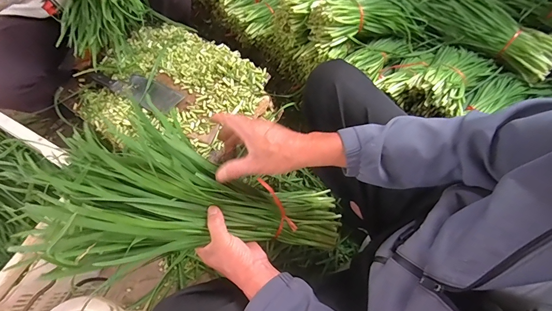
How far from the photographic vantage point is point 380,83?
767mm

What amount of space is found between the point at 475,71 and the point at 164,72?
788mm

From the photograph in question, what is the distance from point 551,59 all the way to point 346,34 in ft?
1.763

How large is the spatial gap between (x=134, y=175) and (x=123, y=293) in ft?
1.929

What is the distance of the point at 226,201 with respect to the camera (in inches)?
19.37

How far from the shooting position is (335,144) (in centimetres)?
44.4

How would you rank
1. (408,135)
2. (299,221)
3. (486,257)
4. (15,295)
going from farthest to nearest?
1. (15,295)
2. (299,221)
3. (408,135)
4. (486,257)

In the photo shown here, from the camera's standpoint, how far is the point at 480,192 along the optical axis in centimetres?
41.8

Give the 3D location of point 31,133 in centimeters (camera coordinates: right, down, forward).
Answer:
(-51.8, -4.6, 67.7)

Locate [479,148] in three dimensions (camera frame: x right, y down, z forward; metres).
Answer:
(0.254, -0.009, 0.398)

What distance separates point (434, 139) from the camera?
42.5 cm

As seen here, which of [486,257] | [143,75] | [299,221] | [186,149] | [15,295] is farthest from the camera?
[143,75]

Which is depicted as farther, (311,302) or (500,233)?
(311,302)

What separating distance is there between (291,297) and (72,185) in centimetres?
34.0

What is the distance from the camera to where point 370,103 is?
55.9 centimetres

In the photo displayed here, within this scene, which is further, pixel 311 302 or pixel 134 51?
pixel 134 51

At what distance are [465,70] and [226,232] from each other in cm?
70.6

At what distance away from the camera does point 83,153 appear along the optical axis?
0.481 meters

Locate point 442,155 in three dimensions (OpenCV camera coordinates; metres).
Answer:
(0.222, 0.000, 0.425)

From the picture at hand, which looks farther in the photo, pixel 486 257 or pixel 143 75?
pixel 143 75

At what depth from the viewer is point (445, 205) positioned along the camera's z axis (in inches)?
16.40

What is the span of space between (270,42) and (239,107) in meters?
0.272

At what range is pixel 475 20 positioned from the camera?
862 millimetres
